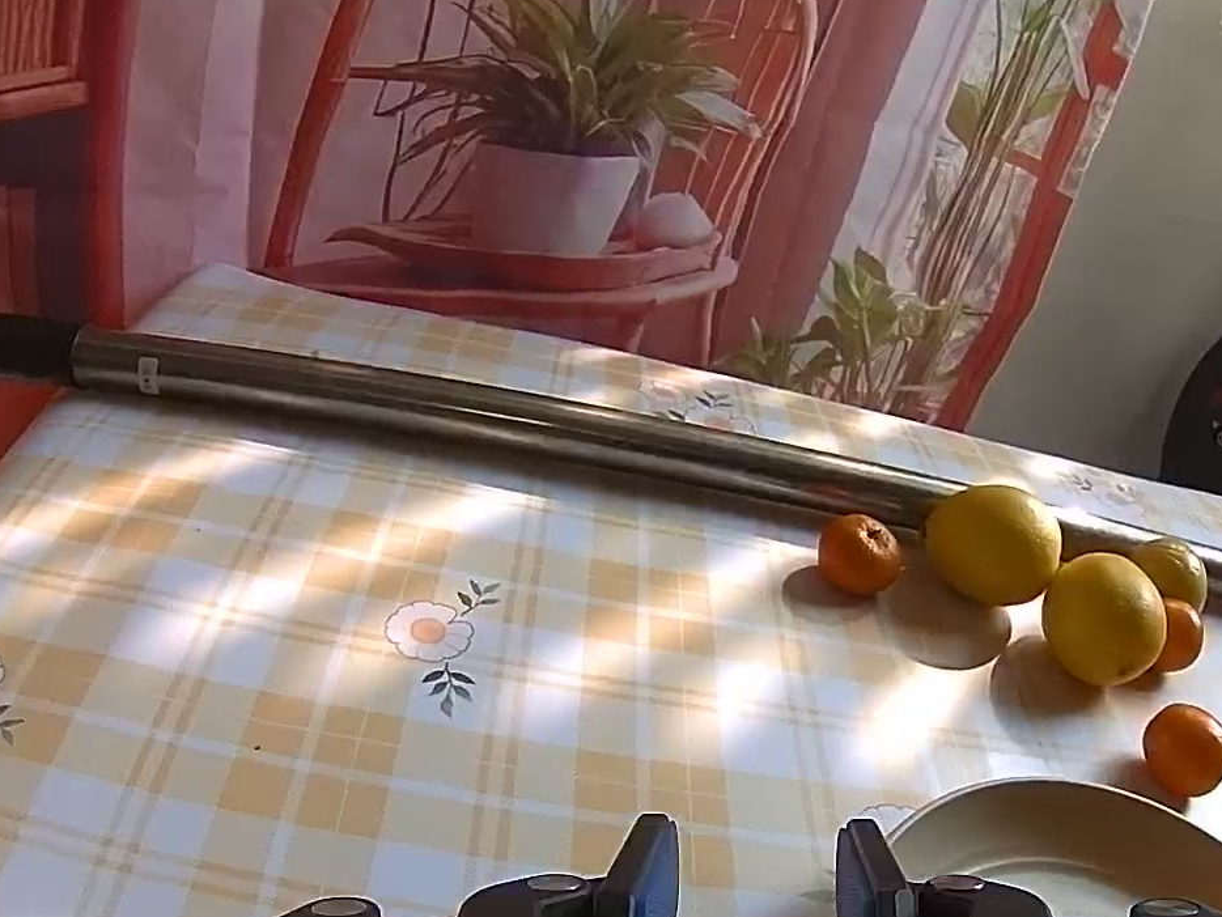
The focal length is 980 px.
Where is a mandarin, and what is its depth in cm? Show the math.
Pixel: (858, 555)
Edges: (825, 524), (887, 586)
Size in pixels = sqrt((887 - 825)^2 + (586 - 524)^2) = 88 px
Actual size: about 3.7 cm
Distance from the camera = focal length * actual size / size in pixels = 980 * 3.7 / 88 = 41.2 cm
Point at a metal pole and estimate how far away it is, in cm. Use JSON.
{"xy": [509, 411], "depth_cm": 41.1}
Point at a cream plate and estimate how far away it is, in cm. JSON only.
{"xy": [1085, 856], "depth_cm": 31.6}
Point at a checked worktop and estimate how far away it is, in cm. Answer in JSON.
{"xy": [274, 692], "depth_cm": 28.1}
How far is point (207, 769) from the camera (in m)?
0.250
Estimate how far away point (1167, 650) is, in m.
0.426
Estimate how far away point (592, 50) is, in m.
0.598
